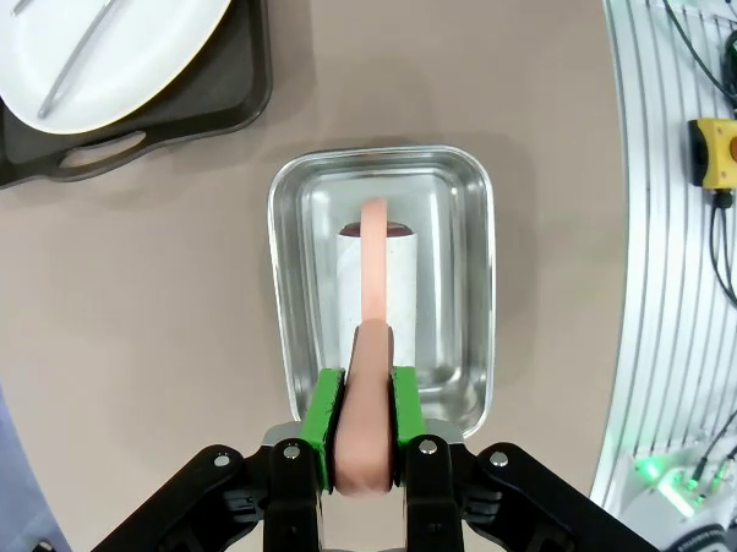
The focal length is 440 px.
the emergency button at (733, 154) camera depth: 353 mm
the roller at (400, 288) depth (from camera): 221 mm
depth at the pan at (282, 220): 255 mm
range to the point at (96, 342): 327 mm
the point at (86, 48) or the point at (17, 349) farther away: the point at (17, 349)
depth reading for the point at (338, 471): 112 mm
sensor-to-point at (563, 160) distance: 285 mm
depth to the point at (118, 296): 317 mm
